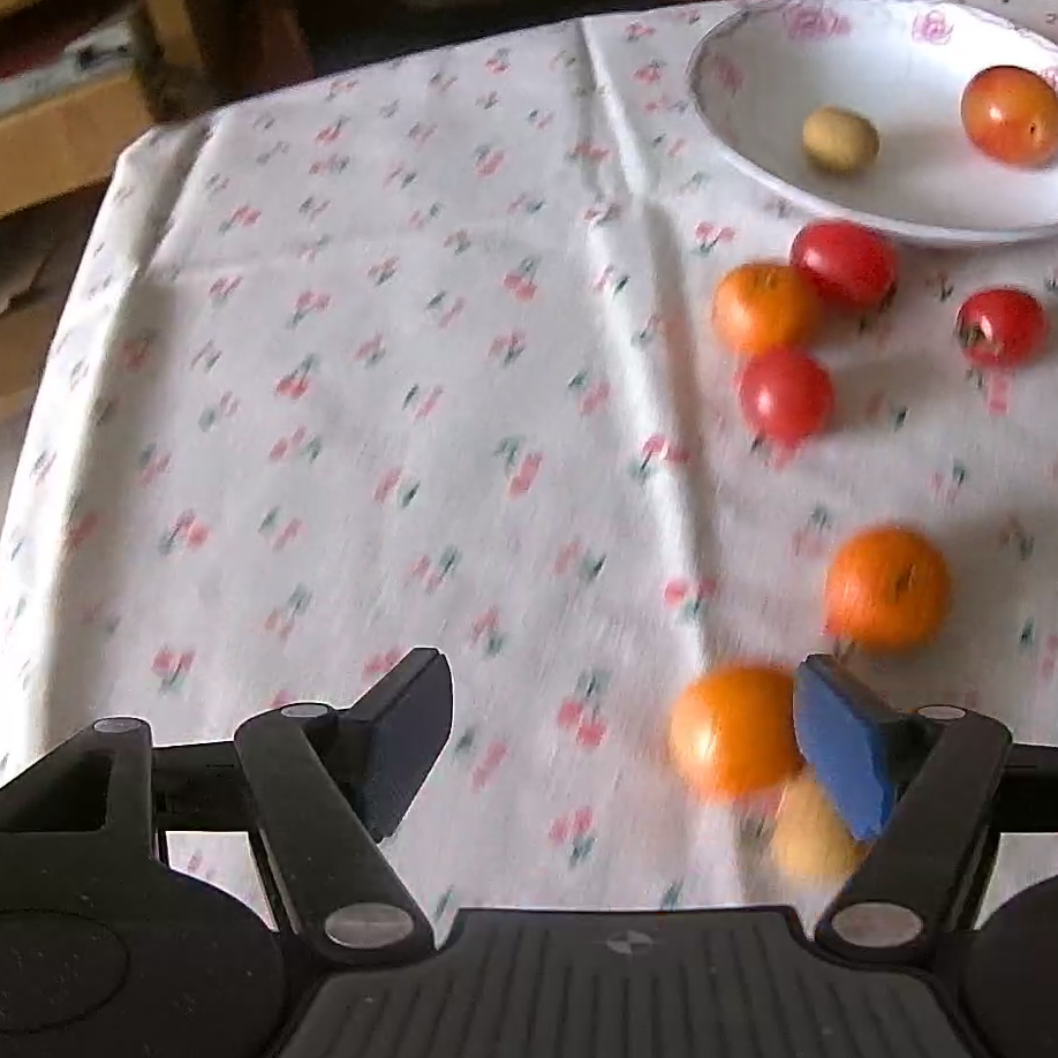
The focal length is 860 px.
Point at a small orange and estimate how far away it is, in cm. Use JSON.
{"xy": [890, 581], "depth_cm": 19.9}
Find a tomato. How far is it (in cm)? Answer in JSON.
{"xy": [851, 264], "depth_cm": 26.5}
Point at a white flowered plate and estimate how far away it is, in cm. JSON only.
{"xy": [890, 55], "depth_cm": 35.2}
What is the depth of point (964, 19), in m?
0.34
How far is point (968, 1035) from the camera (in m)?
0.05
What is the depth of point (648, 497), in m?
0.25
